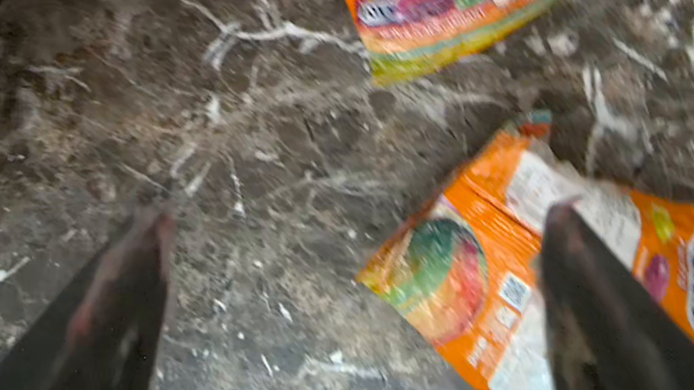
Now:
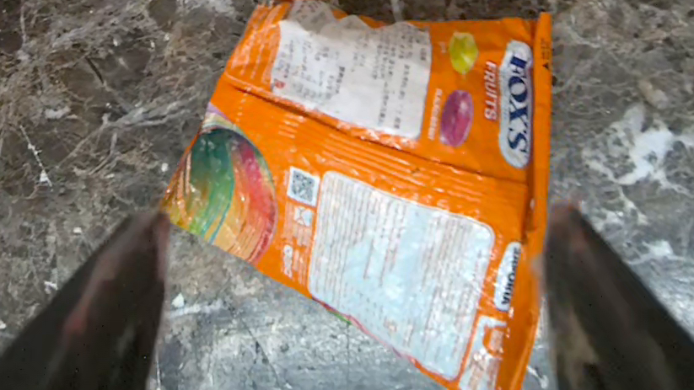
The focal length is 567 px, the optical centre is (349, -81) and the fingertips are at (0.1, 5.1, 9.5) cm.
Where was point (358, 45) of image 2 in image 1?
[586, 191]
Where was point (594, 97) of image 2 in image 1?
out of view
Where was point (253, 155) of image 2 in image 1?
[475, 251]
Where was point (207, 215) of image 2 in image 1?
[409, 288]
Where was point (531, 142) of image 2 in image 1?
out of view
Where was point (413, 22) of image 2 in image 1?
[615, 184]
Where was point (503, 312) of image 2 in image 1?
out of view
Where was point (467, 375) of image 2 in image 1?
out of view
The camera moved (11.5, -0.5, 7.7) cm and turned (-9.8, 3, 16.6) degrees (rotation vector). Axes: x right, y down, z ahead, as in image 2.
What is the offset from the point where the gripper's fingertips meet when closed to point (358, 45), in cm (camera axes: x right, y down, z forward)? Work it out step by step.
In image 1: (586, 191)
Lens distortion: small
Without the rotation = (586, 191) rotated by (9.8, -3, -16.6) degrees = (590, 9)
Disparity in x = 590 − 358 = 232 px
Pixels from centre = 590 − 349 = 241 px
Depth = (focal length × move right − pixels from centre × move ahead) / disparity = (567 × 11.5 − 241 × 7.7) / 232 = (6520.5 − 1855.7) / 232 = 4664.8 / 232 = 20.1 cm
Right of the camera ≈ 0.3 cm
Down from the camera ≈ 4.1 cm
From the fingertips = (right, down, depth) − fingertips = (0.3, 4.1, 20.1) − (0.1, 5.1, 9.5) = (0.2, -1.0, 10.6) cm
Would the fingertips close on that exact spot? no
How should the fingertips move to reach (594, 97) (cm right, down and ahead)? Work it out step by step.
In image 1: out of view, so can't triangulate
Estimated depth ≈ 22.4 cm
Right of the camera ≈ 9.7 cm
Down from the camera ≈ 6.6 cm
From the fingertips = (right, down, depth) − fingertips = (9.7, 6.6, 22.4) − (0.1, 5.1, 9.5) = (9.6, 1.5, 12.9) cm
Would the fingertips close on that exact spot? no
